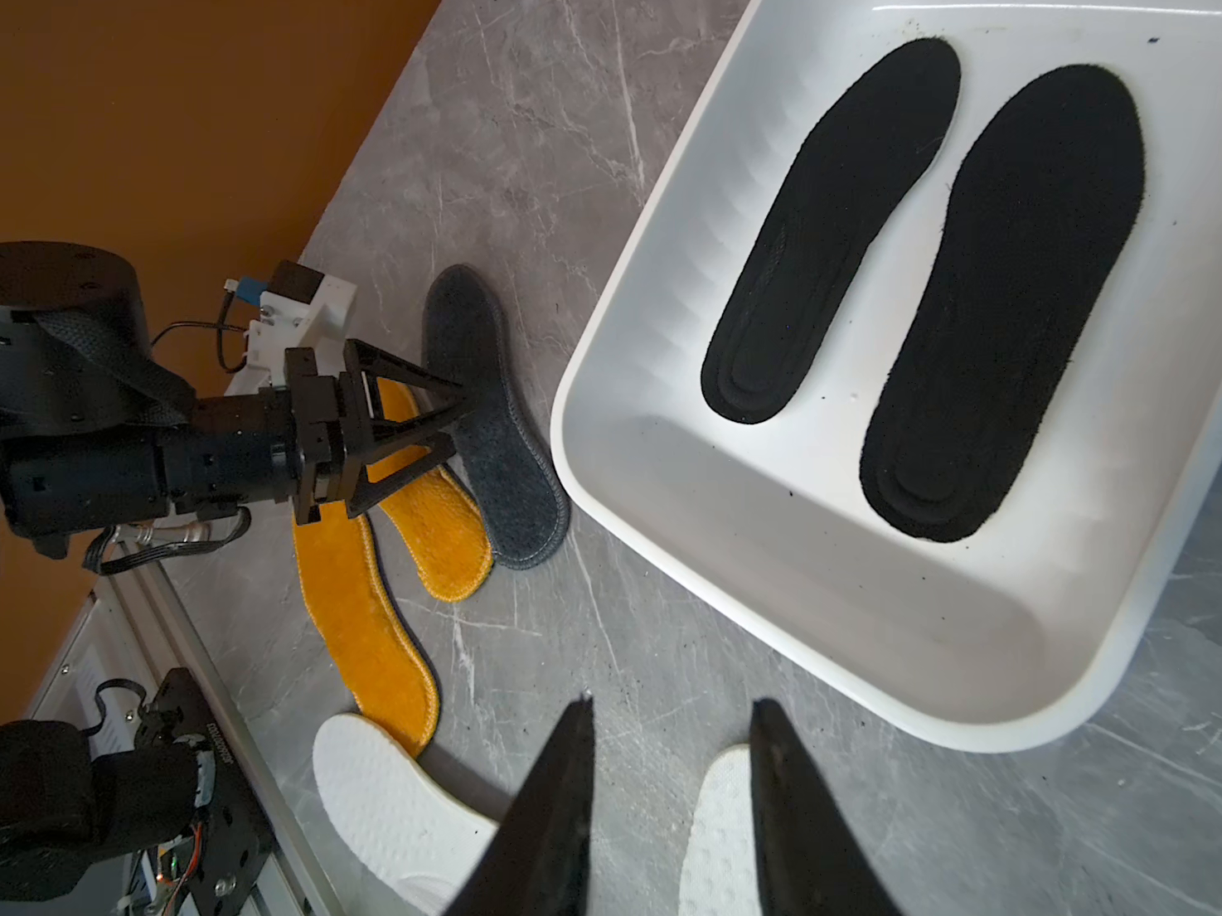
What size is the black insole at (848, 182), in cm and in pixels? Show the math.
True size ≈ 23.8 cm
Edges: (714, 410), (933, 39)
Apparent size = sqrt((933 - 714)^2 + (410 - 39)^2) = 431 px
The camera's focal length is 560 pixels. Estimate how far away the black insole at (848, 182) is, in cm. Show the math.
Depth = focal length * true size / apparent size = 560 * 23.8 / 431 = 30.9 cm
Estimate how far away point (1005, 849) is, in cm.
22.3
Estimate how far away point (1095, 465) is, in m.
0.237
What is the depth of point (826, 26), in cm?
34.4
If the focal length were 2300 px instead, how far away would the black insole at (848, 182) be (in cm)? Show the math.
Depth = focal length * true size / apparent size = 2300 * 23.8 / 431 = 127.0 cm
